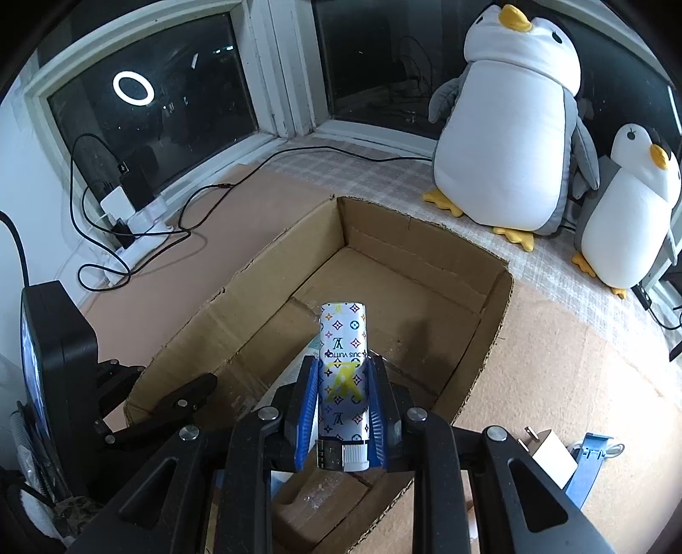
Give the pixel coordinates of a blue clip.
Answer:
(590,458)

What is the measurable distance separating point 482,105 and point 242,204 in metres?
0.332

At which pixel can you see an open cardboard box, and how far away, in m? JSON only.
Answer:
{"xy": [396, 260], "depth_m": 0.234}

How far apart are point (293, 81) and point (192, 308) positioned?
0.445 metres

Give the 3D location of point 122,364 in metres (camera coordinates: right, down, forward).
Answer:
(-0.251, 0.078, 0.217)

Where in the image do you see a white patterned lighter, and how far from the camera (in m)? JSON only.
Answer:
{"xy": [343, 365], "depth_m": 0.111}

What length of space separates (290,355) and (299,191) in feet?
0.775

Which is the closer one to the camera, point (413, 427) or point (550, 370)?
point (413, 427)

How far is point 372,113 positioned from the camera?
1.347 feet

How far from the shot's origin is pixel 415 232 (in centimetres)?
20.2

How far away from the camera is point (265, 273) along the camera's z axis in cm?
20.3

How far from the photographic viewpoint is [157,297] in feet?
0.873

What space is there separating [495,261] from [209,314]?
0.686 feet

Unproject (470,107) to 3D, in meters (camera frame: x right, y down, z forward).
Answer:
(0.132, -0.194, 0.195)

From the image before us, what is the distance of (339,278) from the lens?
241 mm

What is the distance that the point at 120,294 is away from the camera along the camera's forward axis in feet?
0.917

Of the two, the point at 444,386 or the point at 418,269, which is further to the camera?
the point at 418,269

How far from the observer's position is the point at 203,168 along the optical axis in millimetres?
405

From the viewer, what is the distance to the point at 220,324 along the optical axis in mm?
187

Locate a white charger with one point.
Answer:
(550, 458)

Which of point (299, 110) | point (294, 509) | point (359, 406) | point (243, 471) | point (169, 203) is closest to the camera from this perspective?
point (243, 471)
